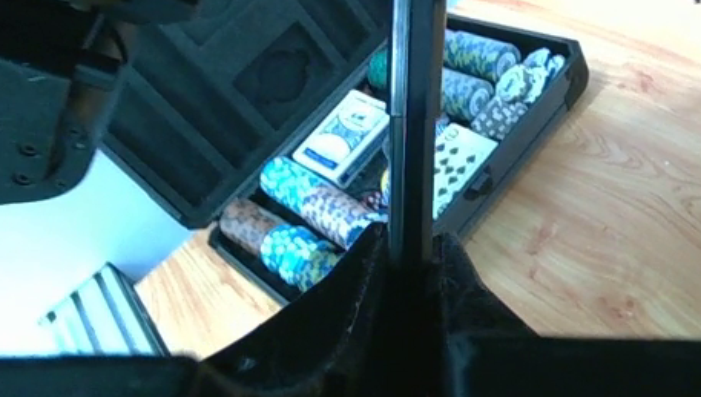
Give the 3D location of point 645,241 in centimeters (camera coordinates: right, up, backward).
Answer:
(21.6, -3.2, -46.1)

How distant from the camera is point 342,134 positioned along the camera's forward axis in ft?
2.033

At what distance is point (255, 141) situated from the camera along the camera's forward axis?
2.129 ft

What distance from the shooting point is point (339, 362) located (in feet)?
0.247

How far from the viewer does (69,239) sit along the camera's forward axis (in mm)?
729

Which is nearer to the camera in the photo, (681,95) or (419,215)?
(419,215)

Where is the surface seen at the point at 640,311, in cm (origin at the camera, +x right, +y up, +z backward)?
(19.8, -7.8, -43.1)

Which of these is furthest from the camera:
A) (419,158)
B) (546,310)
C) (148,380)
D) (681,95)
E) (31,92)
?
(681,95)

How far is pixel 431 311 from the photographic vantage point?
9.6 cm

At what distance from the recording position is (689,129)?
0.501m

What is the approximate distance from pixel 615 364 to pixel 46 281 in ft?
2.570

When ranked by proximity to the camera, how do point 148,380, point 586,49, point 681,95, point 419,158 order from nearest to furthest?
point 148,380 → point 419,158 → point 681,95 → point 586,49

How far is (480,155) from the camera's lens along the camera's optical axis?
540mm

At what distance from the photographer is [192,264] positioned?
69.4cm

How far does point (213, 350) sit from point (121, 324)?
131 mm

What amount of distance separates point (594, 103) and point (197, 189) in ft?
1.225

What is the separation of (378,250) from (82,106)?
0.123 m

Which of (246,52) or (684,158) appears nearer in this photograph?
(684,158)

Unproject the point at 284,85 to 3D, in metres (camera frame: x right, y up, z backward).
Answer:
(-0.062, 0.111, -0.651)

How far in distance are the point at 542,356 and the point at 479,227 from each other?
0.520m

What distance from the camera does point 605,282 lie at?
45.8 centimetres

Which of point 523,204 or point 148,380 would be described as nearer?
point 148,380

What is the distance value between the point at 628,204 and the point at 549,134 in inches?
4.08
